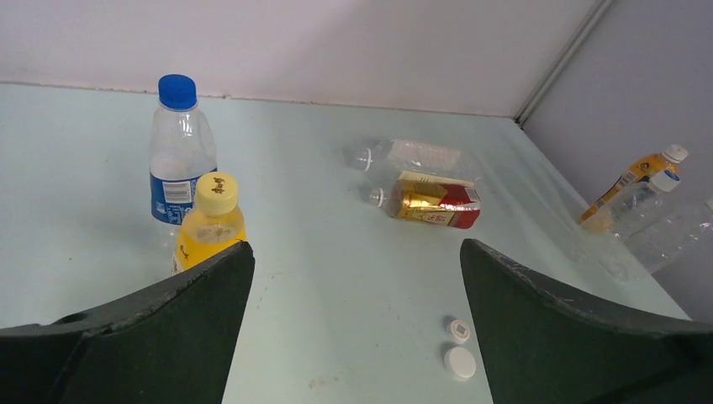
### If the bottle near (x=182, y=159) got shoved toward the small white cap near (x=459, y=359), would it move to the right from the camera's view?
yes

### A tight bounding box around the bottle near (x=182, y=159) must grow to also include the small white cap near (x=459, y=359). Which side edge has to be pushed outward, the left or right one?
right

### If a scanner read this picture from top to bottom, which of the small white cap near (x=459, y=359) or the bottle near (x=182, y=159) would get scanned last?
the small white cap

